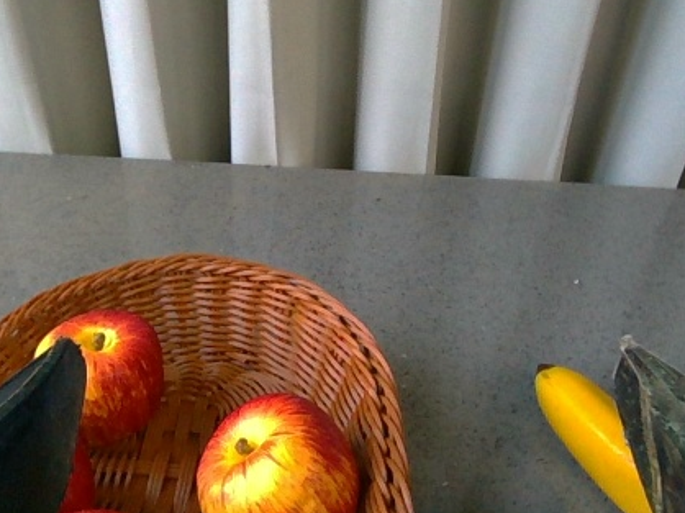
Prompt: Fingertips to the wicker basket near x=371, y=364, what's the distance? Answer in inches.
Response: Approx. 9.7 inches.

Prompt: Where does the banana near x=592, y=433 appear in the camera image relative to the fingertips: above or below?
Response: Below.

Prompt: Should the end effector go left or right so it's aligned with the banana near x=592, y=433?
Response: Right.

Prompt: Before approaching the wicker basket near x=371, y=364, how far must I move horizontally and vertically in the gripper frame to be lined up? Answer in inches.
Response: 1.5 inches to the right, 6.4 inches down.

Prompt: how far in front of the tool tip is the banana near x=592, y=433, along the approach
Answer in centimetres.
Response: Approx. 17.7 centimetres.

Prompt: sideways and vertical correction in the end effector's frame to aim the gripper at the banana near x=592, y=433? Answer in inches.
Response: 6.4 inches to the right, 8.3 inches down.

